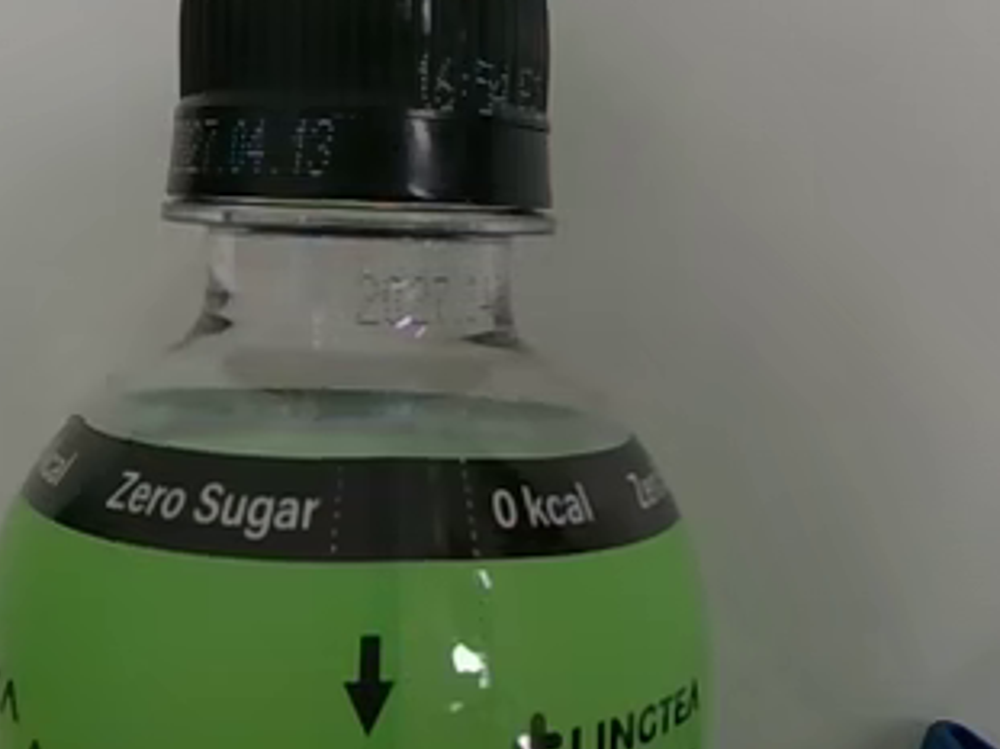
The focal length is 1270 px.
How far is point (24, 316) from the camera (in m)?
0.148
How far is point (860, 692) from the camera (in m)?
0.138
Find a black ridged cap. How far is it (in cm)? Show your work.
Location: (284, 59)
Endpoints: (182, 63), (549, 66)
Size in pixels = √((549 − 182)² + (66 − 63)²) = 367 px
Actual size ≈ 2.9 cm
Distance from the camera = focal length × actual size ÷ size in pixels = 1270 × 2.9 ÷ 367 = 10.0 cm
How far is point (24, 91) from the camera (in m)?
0.143
